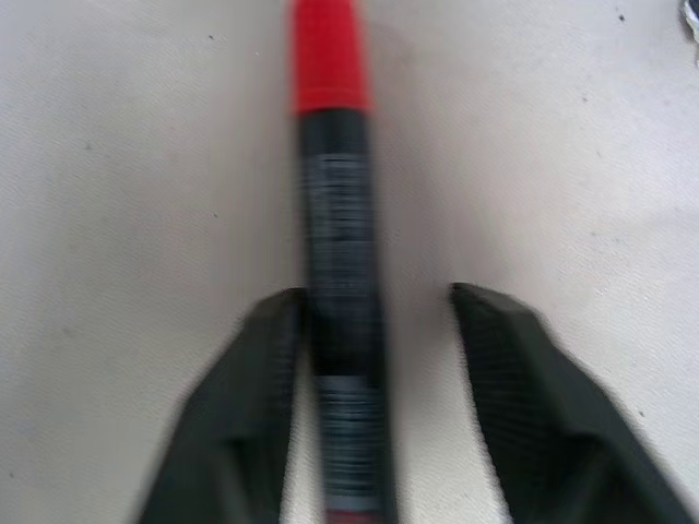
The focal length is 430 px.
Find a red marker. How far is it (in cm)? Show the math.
Position in the image: (331, 98)
Edge pixels: (307, 264), (376, 259)
Size in pixels = sqrt((376 - 307)^2 + (264 - 259)^2) = 69 px
Actual size: about 1.4 cm
Depth = focal length * actual size / size in pixels = 430 * 1.4 / 69 = 8.7 cm
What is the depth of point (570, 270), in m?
0.106
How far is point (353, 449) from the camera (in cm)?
8.7
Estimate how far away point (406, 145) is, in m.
0.105
